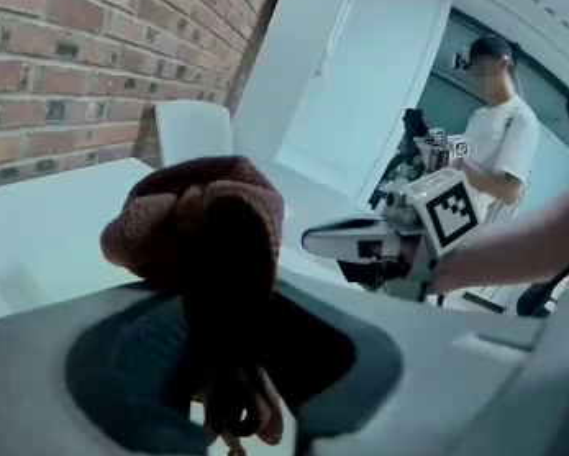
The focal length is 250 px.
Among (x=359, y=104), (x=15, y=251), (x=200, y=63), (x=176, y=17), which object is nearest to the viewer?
(x=15, y=251)

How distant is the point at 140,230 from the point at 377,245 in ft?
0.792

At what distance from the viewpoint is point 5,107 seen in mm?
185

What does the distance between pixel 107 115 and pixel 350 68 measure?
2090 mm

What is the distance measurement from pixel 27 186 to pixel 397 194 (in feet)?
1.796

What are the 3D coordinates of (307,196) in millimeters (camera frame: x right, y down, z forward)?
(99, -133, 1069)

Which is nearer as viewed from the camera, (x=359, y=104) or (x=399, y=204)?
(x=399, y=204)

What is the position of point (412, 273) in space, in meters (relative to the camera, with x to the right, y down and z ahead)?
(0.137, 0.053, 0.273)

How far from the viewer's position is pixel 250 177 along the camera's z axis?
3.94 inches

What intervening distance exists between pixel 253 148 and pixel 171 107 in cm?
49.1

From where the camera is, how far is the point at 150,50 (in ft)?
1.284

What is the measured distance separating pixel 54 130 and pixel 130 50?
0.741 ft

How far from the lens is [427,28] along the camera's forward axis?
1646 millimetres

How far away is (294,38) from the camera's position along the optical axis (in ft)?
2.593

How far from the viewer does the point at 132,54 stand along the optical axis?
0.354 meters

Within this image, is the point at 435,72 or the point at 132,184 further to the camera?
the point at 435,72

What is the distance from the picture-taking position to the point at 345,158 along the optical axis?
2.225m

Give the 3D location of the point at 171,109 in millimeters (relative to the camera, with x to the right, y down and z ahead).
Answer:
(-293, -304, 547)

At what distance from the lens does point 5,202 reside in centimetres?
22.2

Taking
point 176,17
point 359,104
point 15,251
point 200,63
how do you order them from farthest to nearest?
point 359,104
point 200,63
point 176,17
point 15,251

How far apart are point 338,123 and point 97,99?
2.054m

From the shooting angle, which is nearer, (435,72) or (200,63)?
(200,63)

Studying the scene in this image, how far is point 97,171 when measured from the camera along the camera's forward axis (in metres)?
0.400
